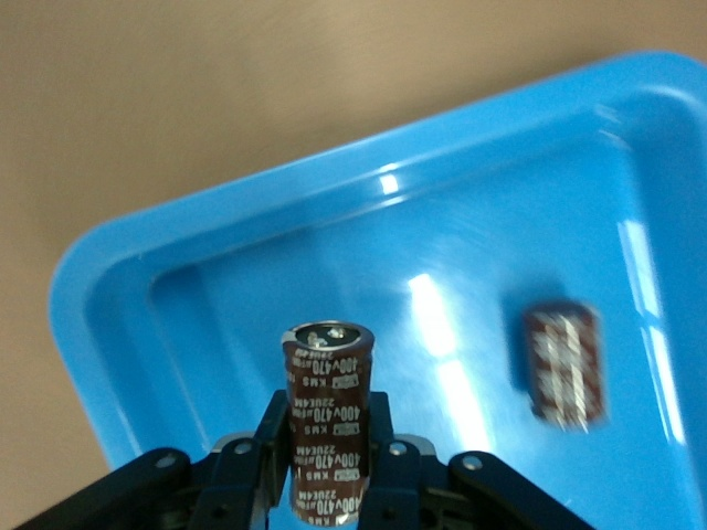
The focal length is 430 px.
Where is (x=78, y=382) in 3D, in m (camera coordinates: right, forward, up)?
(-0.104, 0.158, -0.042)

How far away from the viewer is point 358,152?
5.97 inches

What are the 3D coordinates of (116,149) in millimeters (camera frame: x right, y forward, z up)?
(-100, 177, 50)

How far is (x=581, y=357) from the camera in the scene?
166 millimetres

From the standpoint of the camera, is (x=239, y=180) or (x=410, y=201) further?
(x=410, y=201)

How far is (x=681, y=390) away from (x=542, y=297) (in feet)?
0.266

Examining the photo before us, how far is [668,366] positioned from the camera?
19.9 centimetres

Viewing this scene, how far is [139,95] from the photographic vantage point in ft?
0.571

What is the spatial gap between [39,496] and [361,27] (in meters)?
0.256

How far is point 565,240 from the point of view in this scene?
0.621ft

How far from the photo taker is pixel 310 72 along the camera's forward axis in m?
0.176

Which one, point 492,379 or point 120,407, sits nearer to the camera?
point 120,407

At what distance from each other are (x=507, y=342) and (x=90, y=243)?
0.175 meters

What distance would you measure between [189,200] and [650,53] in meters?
0.171

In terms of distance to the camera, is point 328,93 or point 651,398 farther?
point 651,398

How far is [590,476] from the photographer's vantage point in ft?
0.684

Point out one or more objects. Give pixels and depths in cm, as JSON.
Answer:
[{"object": "brown capacitor", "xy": [328, 414], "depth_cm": 12.7}]

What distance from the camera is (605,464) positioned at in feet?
0.682
